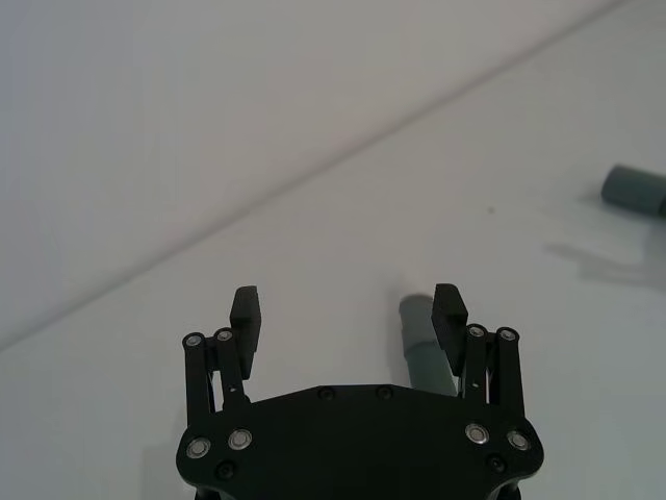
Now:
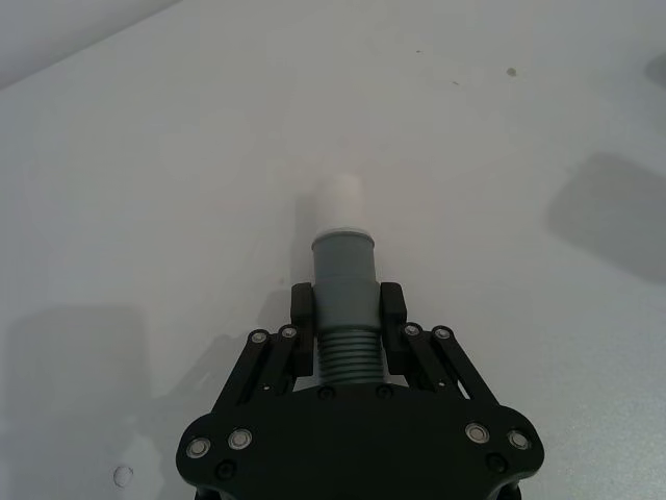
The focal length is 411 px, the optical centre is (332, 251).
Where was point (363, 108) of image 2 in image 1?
[399, 241]
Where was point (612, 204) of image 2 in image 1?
[563, 279]
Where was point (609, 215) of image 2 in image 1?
[561, 285]
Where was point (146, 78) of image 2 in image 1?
[265, 238]
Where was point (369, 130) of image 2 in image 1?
[404, 253]
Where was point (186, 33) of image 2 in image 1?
[288, 211]
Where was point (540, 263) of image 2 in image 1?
[519, 316]
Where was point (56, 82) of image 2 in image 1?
[213, 246]
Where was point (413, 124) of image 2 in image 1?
[431, 247]
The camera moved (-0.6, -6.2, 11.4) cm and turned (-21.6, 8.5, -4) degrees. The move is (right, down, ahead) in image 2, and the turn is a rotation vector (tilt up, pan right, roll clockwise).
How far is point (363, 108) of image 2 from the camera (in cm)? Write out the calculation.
Match in image 1: (399, 241)
Lens distortion: small
Without the rotation = (399, 241) rotated by (21.6, -8.5, 4) degrees = (346, 81)
Disparity in y = 81 - 108 = -27 px
Pixels from centre = 81 - 251 = -170 px
Depth = (focal length * move down - pixels from centre * move ahead) / disparity = (411 * (-6.2) - (-170) * 11.4) / (-27) = (-2548.2 - (-1938)) / (-27) = -610.2 / (-27) = 22.6 cm
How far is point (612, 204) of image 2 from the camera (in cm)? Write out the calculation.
Match in image 1: (563, 279)
Lens distortion: small
Without the rotation = (563, 279) rotated by (21.6, -8.5, 4) degrees = (498, 137)
Disparity in x = 498 - 612 = -114 px
Pixels from centre = 498 - 332 = 166 px
Depth = (focal length * move right - pixels from centre * move ahead) / disparity = (411 * (-0.6) - 166 * 11.4) / (-114) = (-246.6 - 1892.4) / (-114) = -2139 / (-114) = 18.8 cm
